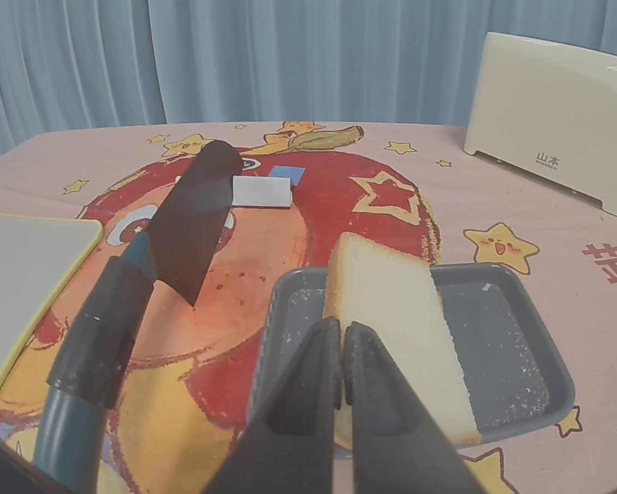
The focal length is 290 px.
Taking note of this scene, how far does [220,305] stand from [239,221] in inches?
3.41

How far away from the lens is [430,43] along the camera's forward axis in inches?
26.31

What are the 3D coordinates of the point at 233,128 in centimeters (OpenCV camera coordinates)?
(-12.6, -18.6, 43.3)

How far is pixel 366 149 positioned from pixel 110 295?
0.318 m

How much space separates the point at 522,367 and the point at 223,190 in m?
0.243

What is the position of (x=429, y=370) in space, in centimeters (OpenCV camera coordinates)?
(4.1, 4.6, 9.6)

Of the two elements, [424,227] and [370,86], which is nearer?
[424,227]

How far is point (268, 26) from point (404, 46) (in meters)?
0.425

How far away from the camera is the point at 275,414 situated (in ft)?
0.205

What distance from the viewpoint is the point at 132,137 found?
44.2 centimetres

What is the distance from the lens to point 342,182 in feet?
0.946

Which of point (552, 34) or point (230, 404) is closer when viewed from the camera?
point (230, 404)

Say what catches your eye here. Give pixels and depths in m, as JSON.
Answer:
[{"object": "bread", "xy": [401, 317], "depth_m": 0.104}, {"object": "grey tray", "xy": [522, 351], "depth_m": 0.133}]

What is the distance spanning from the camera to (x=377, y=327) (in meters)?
0.097

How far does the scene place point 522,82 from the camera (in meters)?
0.217

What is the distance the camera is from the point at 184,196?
180 millimetres

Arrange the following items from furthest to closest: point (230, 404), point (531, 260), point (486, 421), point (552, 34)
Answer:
point (552, 34) → point (531, 260) → point (230, 404) → point (486, 421)

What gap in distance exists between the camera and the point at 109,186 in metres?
0.313
